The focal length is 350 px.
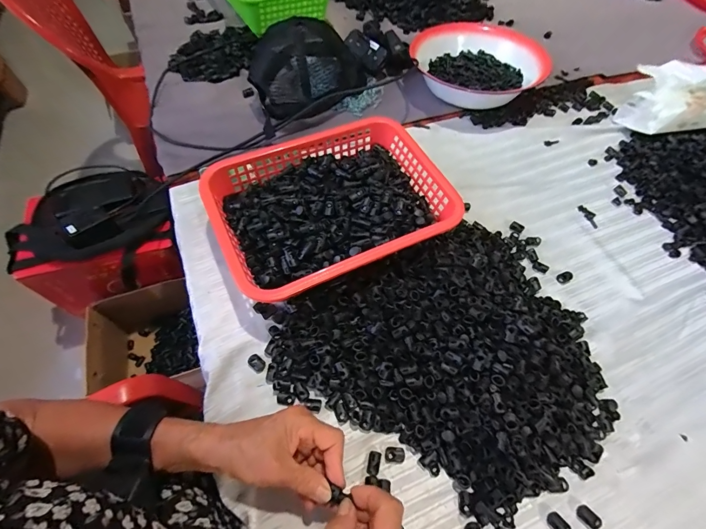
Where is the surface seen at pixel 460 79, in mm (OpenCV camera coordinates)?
(212, -365, 684)

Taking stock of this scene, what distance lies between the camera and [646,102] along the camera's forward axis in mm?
616

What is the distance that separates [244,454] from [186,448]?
0.053m

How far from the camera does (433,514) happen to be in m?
0.349

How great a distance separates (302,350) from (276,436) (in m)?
0.121

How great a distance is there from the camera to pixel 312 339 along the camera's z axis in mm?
410

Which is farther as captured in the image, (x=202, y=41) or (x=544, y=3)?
(x=544, y=3)

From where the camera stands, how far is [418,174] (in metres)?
0.501

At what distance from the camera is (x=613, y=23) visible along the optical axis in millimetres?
890

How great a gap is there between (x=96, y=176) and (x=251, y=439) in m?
0.752

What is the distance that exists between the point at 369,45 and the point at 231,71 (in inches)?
10.49

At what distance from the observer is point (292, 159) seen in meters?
0.492

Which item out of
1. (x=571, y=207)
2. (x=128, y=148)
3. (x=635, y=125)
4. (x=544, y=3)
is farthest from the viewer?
(x=128, y=148)

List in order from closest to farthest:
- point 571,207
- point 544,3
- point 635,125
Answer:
point 571,207
point 635,125
point 544,3

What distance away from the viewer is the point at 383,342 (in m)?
0.408

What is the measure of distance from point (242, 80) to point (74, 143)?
2.885 ft

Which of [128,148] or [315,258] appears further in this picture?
[128,148]

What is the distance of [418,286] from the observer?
0.425 metres

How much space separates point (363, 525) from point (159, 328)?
0.784 metres

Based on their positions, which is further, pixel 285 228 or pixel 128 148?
pixel 128 148

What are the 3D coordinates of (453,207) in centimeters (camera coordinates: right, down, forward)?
(13.1, -7.5, 45.1)

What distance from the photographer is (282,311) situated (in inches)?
17.39

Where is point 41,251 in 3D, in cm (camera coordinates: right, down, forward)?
(-60.7, -2.5, 67.6)
